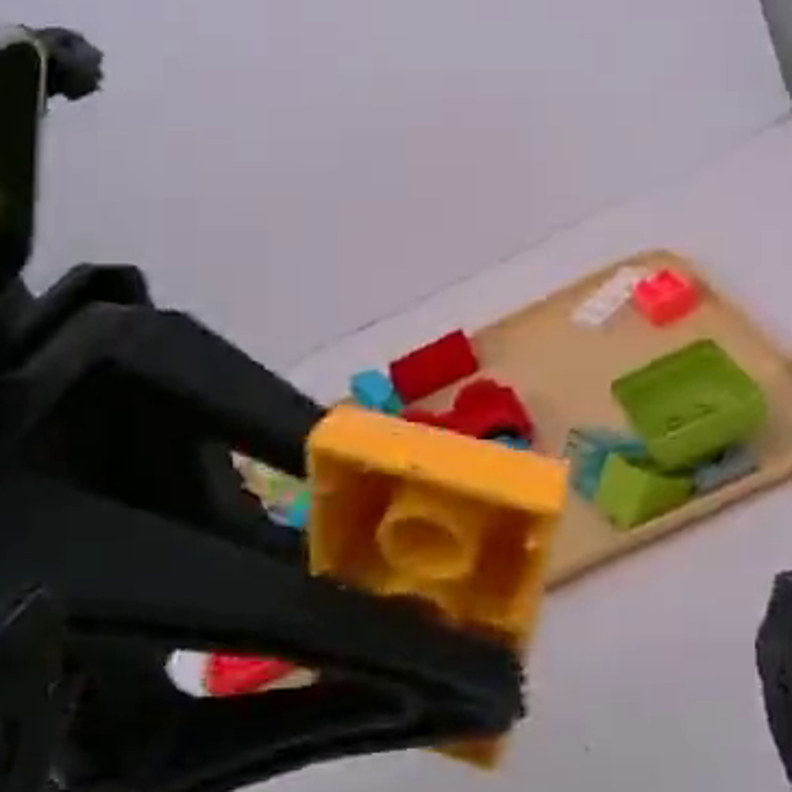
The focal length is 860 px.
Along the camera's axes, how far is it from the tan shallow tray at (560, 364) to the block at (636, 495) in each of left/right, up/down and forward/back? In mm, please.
9 mm to the right, then 55 mm down, then 170 mm back

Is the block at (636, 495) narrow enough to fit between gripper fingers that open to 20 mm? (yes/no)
No

